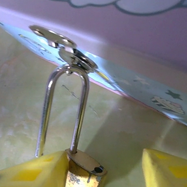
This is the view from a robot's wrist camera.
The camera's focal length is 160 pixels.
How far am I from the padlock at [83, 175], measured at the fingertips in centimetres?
1.6 cm.
